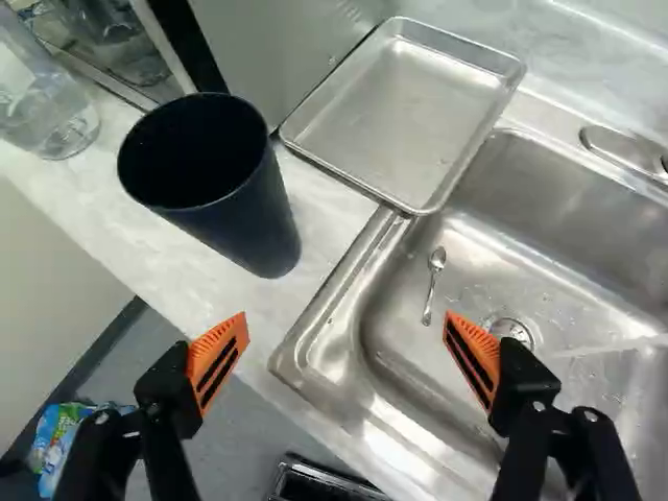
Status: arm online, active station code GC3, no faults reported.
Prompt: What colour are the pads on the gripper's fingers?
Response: Orange with black stripes

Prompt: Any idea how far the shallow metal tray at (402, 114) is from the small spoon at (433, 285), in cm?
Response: Around 30.0 centimetres.

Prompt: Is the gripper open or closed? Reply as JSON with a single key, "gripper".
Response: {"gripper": "open"}

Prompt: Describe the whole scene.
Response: A gripper is held over a light countertop beside a stainless steel sink with a small spoon in it. A dark cup stands on the counter, and a shallow metal tray rests partly over the sink's edge. A clear container is at the upper left, and part of the floor shows below the counter.

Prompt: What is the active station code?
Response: The active station code is GC3.

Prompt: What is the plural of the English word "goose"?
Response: The plural of "goose" is "geese".

